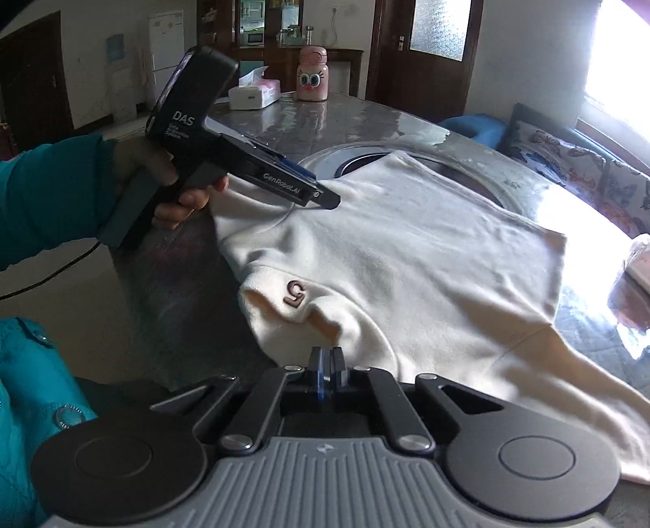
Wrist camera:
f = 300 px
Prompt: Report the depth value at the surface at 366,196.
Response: 0.332 metres

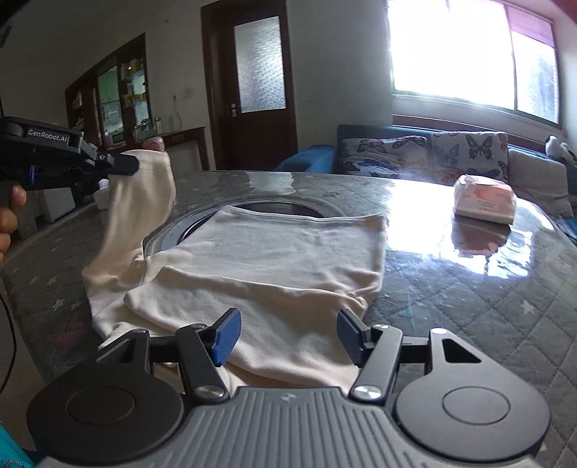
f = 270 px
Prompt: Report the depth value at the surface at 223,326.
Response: 0.099 metres

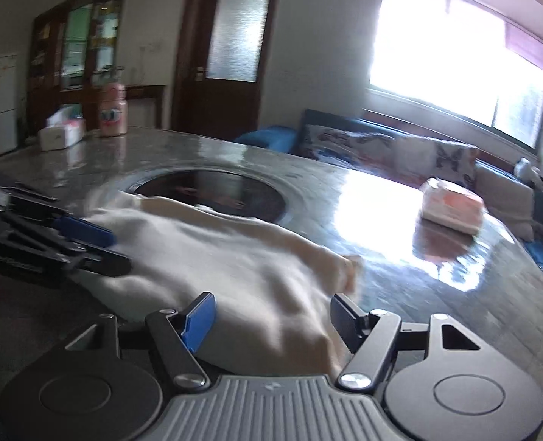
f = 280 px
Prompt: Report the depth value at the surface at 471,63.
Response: 1.956 metres

